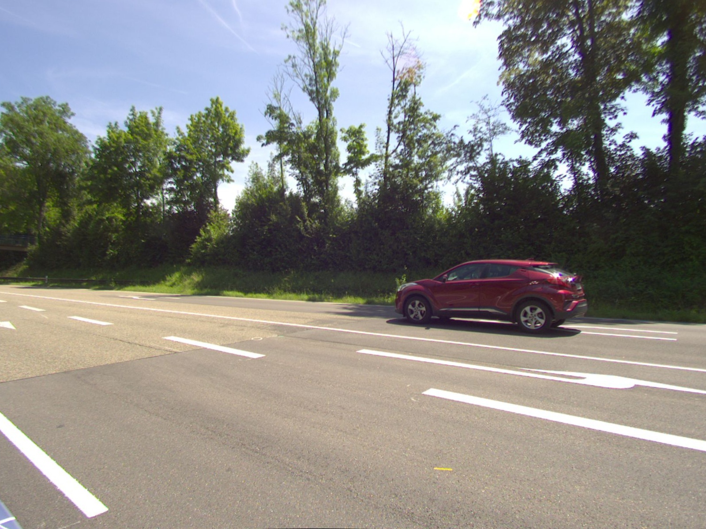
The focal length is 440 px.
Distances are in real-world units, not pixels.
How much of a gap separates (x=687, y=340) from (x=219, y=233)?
29291 mm

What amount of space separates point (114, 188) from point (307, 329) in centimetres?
3278

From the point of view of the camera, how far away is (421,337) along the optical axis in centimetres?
894

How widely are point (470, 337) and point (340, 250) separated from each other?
16205mm

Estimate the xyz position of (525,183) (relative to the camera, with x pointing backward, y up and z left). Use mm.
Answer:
(-19272, 3351, -7259)

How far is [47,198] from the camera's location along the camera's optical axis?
49.1 meters

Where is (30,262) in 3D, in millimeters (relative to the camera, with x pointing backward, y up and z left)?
(-52274, 311, 40498)

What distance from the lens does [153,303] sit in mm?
17789

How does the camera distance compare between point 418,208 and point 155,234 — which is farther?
point 155,234

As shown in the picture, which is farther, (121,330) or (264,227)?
(264,227)

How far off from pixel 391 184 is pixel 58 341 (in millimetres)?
18243

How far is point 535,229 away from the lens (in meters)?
19.0

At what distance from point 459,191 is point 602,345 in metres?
16.3

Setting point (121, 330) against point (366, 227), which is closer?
point (121, 330)

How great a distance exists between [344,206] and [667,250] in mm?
16608

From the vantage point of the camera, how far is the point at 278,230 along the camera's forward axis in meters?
27.4

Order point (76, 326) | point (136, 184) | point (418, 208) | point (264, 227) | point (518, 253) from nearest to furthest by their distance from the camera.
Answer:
point (76, 326) < point (518, 253) < point (418, 208) < point (264, 227) < point (136, 184)

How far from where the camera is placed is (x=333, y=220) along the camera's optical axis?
85.4ft

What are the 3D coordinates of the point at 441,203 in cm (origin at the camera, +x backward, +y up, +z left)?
(-2233, 296, -434)

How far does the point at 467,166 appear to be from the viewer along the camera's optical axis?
21940 millimetres

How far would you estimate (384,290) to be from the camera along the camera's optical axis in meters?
21.2

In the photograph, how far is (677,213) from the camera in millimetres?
16483

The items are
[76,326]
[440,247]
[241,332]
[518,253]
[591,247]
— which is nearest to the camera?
[241,332]
